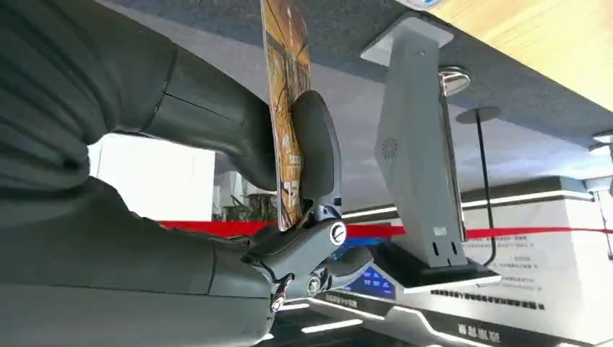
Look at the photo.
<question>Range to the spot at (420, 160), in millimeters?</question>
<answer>Approx. 1212 mm.</answer>
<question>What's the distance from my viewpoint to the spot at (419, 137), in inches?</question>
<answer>Approx. 48.7 in.</answer>
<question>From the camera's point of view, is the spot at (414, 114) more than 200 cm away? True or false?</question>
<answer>False.</answer>
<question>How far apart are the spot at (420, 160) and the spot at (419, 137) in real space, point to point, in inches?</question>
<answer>Approx. 3.8 in.</answer>
